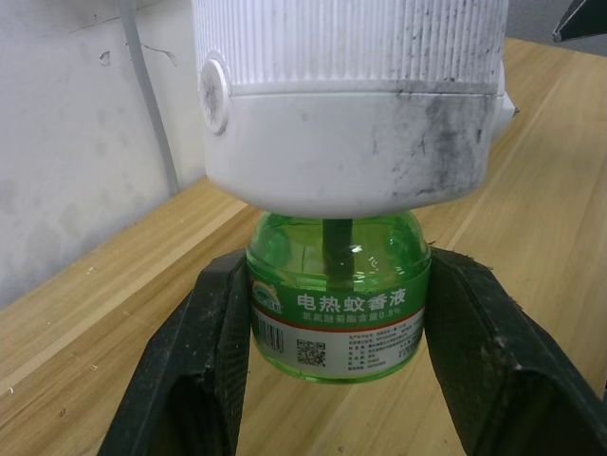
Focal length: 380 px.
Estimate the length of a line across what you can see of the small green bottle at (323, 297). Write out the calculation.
True size ≈ 3.7 cm
Edge pixels: (252, 299), (424, 296)
Size in pixels = √((424 − 252)² + (299 − 296)²) = 172 px
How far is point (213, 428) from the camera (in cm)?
6.0
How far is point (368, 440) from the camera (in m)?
0.190
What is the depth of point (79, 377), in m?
0.220
